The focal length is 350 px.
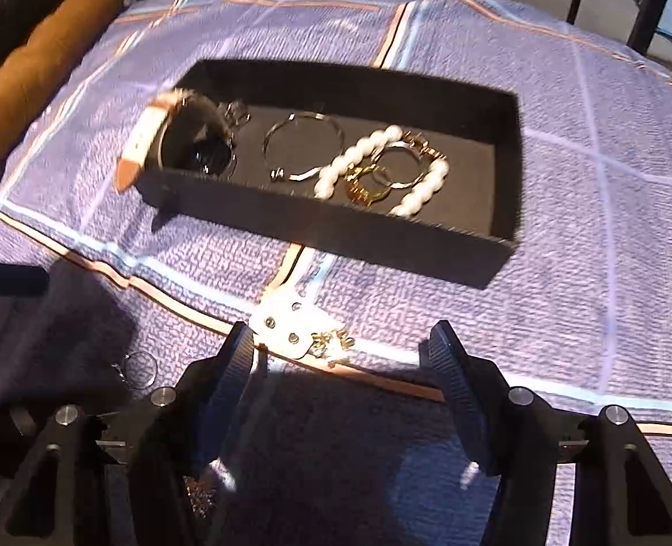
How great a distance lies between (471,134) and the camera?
18.6 cm

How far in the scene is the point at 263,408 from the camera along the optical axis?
14.0 cm

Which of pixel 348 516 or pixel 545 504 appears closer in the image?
pixel 545 504

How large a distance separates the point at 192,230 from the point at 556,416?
181 mm

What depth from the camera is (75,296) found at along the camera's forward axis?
16.5cm

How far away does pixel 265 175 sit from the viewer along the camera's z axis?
193 mm

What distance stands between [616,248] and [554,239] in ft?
0.14

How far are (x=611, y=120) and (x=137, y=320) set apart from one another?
1.104ft

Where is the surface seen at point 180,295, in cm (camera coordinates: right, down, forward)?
(-7.8, 1.3, 16.5)

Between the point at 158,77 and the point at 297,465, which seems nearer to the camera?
the point at 297,465

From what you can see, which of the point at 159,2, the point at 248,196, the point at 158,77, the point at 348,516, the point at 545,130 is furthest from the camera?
the point at 159,2

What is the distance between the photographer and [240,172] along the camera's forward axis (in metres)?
0.20

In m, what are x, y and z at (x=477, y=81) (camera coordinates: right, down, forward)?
(0.103, -0.134, 0.211)

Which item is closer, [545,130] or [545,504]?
[545,504]

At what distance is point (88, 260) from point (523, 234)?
0.25 meters

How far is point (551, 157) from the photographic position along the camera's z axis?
178 mm

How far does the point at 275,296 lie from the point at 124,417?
0.10m

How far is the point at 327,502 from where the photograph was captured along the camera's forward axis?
0.392 ft

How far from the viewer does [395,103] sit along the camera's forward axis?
18.4 centimetres

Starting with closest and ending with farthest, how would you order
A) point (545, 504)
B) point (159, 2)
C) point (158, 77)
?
point (545, 504) < point (158, 77) < point (159, 2)

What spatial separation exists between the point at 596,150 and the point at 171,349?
10.94 inches

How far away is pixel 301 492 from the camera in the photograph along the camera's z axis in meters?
0.12

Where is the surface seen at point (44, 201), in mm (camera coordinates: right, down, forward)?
(-226, -47, 200)
